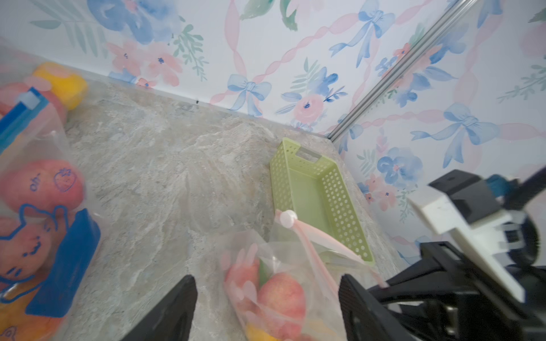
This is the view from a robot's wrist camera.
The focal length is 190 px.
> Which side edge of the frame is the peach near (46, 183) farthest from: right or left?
Right.
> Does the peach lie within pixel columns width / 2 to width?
No.
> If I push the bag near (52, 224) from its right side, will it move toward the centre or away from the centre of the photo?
Away from the centre.
